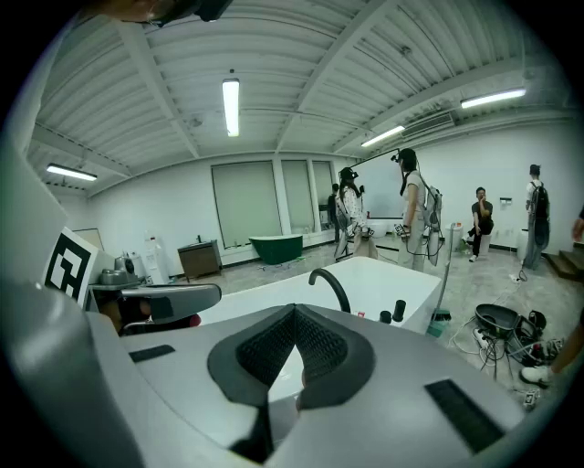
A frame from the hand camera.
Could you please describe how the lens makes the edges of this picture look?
Curved, with dark corners
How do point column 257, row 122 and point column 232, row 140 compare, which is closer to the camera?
point column 257, row 122
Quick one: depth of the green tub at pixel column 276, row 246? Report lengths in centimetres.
400 cm
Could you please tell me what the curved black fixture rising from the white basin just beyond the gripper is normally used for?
It is normally used for pouring water into the basin.
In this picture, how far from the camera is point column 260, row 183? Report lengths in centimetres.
461 cm
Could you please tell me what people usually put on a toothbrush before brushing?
Toothpaste
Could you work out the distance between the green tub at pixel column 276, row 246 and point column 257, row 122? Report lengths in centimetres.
346 cm
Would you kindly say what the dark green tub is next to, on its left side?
The dark green tub is next to a brown cabinet.
